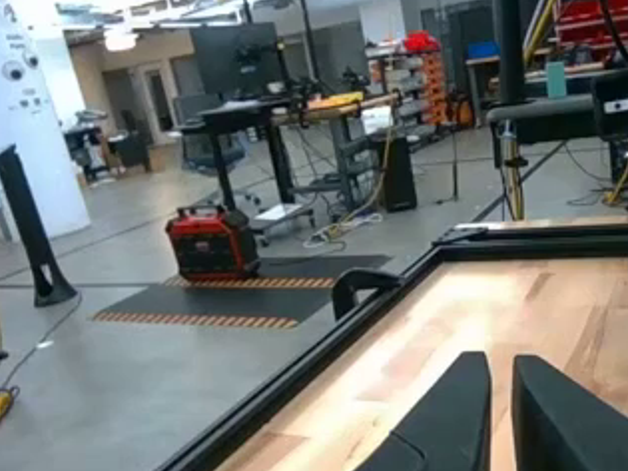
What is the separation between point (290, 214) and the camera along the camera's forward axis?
479.3 centimetres

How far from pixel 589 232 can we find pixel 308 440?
0.48 meters

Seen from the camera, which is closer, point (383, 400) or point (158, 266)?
point (383, 400)

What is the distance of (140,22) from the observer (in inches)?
237.67

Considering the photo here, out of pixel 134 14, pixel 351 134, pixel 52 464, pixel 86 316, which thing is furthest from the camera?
pixel 134 14

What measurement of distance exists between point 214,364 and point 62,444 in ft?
2.11

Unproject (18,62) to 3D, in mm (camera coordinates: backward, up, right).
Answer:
(-5619, 1332, -2240)

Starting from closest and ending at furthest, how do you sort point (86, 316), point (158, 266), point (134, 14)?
point (86, 316), point (158, 266), point (134, 14)

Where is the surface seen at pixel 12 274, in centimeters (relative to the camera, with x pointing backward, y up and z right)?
(-506.1, -28.7, -209.0)

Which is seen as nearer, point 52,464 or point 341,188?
point 52,464

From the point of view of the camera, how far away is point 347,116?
5132 mm

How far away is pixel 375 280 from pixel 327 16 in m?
5.40

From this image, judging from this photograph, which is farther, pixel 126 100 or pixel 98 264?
pixel 126 100

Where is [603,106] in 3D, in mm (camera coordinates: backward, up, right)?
(-566, 121, 267)

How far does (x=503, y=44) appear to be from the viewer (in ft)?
3.62

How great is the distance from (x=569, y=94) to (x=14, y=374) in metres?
2.99

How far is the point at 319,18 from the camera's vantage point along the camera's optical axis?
18.912 feet

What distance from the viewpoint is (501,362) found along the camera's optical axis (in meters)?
0.52

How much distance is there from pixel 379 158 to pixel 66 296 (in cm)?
233.6

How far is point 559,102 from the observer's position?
3.566 feet

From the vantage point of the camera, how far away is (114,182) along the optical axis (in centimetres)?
676.2

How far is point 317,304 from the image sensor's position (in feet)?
10.88

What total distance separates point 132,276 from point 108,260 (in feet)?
2.02
